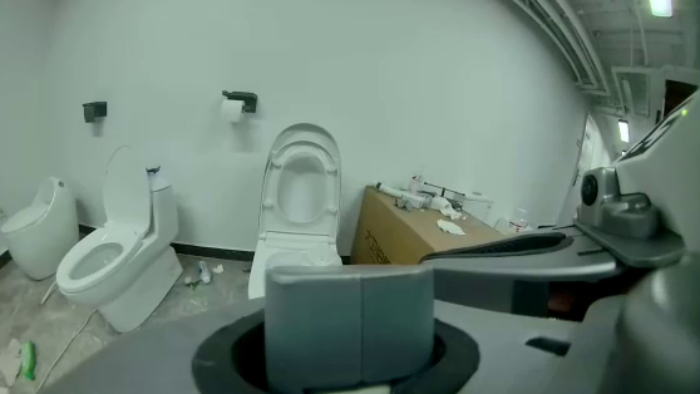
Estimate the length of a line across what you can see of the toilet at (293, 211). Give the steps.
True span ≈ 37.3 cm
Edges: (260, 211), (339, 211)
Apparent span = 339 - 260 = 79 px
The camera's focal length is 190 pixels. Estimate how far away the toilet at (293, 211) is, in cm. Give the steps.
Depth = focal length * true span / apparent span = 190 * 37.3 / 79 = 89.7 cm
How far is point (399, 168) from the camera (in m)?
1.199
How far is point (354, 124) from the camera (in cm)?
107.5
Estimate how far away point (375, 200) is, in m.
1.058
